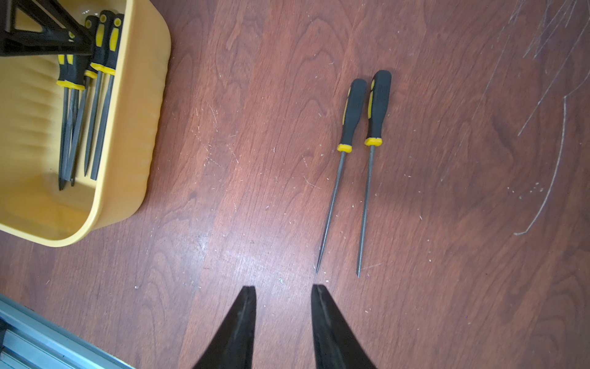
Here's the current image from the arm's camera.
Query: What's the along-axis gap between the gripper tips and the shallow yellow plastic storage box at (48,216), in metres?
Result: 0.115
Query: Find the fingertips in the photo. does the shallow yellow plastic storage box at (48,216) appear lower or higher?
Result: higher
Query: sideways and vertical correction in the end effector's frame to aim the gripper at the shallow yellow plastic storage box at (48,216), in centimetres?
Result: 25.1 left / 3.9 down
